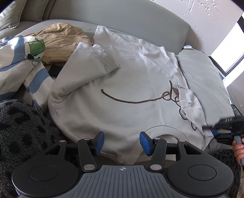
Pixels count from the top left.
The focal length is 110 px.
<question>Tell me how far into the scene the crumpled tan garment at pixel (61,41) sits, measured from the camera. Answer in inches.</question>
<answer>About 9.0 inches from the camera.</answer>
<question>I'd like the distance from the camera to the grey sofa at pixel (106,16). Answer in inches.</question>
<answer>About 18.8 inches from the camera.</answer>
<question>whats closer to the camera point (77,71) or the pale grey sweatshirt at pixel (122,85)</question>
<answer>That's point (77,71).</answer>
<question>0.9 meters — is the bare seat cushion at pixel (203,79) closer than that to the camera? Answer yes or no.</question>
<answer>yes</answer>
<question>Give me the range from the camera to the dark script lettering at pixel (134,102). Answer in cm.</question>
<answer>Close to 21.9 centimeters.</answer>
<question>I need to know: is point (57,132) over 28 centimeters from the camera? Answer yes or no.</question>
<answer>no</answer>
